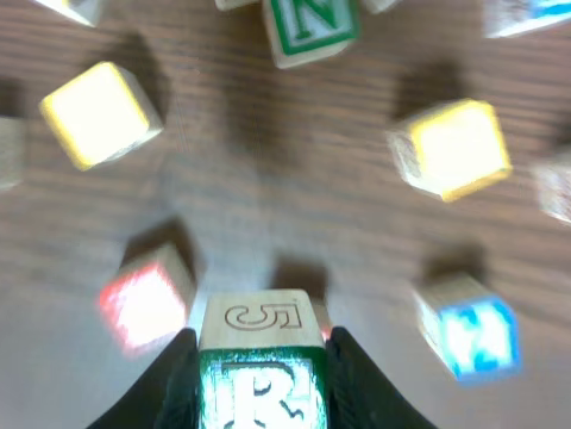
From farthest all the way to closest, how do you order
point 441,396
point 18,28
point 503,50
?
point 441,396 > point 503,50 > point 18,28

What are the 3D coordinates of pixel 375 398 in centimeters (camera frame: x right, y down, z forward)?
(1.4, 2.9, 6.3)

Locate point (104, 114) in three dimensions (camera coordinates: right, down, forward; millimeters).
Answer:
(-70, -38, 144)

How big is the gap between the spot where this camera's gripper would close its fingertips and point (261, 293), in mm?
16

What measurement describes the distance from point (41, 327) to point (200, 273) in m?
0.09

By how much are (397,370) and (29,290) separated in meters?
0.20

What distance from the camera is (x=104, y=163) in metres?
0.18

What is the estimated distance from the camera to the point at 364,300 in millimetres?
205

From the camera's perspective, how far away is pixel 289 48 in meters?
0.15

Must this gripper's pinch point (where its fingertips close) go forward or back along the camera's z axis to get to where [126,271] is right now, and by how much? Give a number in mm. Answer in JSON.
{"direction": "forward", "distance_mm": 81}

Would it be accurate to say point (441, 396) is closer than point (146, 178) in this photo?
No

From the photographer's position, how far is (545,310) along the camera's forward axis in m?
0.22

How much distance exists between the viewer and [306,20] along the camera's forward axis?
0.14 metres

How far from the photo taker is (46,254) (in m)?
0.18

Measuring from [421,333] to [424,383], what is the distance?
0.102 feet

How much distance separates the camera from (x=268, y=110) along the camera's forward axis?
0.18 metres

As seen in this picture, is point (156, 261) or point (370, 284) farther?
point (370, 284)

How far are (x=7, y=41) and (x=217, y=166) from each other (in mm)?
108

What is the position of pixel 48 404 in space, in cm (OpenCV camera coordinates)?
(-13.0, 10.4, 20.0)

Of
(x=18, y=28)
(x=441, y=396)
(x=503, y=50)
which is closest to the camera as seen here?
(x=18, y=28)

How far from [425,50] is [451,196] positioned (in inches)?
2.76

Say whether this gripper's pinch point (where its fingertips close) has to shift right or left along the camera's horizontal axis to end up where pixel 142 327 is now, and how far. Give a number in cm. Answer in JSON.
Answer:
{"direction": "left", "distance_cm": 5.4}

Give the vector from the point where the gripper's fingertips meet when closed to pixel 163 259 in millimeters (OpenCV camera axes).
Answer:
(-47, -13, 78)

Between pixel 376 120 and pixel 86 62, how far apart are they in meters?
0.14

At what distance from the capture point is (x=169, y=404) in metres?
0.07

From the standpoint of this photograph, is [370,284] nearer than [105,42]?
No

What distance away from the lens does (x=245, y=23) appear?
6.74 inches
